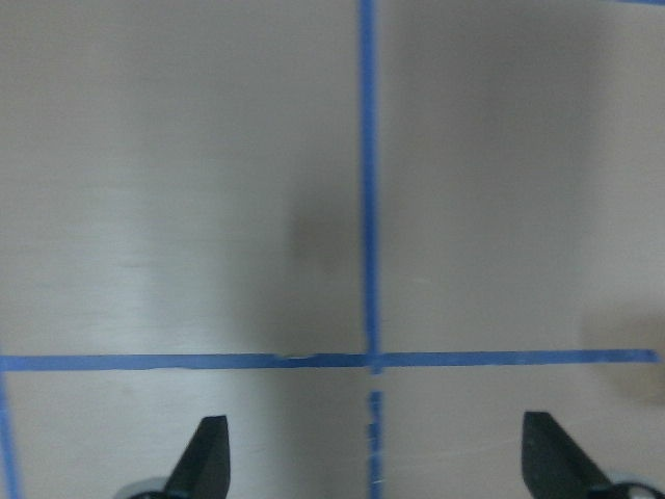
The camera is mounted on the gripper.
From this vantage point, how far off is the brown table at (157, 157) in centimetres?
approximately 28.4 centimeters
Work out which of the surface at (68, 21) and the surface at (484, 259) is closer to the camera.
the surface at (68, 21)
In three-dimensional space, how far apart are the surface at (68, 21) and the brown table at (157, 157) in centimetres?
approximately 8.6 centimeters
Depth of the surface at (291, 342) from the viewer in centimetres?
approximately 31.3 centimeters
Range to the surface at (205, 95) in centimetres?
approximately 28.1 centimeters
Compare the depth of the surface at (292, 368) and the surface at (76, 76); which is closer to the camera?
the surface at (76, 76)
Can you measure the surface at (205, 95) to the surface at (425, 142) in centimetres?
approximately 13.5 centimeters
